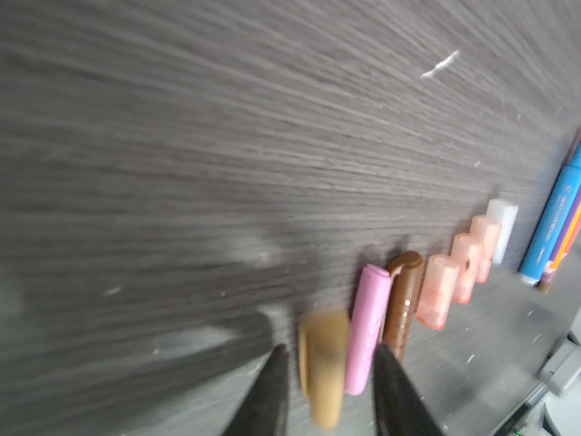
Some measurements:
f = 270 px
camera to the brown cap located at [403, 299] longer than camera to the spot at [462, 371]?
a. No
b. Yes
a. No

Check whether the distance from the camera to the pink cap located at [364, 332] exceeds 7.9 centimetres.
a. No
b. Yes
b. Yes

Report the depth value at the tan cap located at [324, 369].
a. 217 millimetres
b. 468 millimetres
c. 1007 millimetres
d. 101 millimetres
d. 101 millimetres

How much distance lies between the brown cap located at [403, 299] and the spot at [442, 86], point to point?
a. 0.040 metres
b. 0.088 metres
b. 0.088 metres

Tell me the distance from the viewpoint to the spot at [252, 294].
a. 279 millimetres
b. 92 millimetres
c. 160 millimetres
b. 92 millimetres

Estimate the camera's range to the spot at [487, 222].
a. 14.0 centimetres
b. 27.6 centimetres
a. 14.0 centimetres

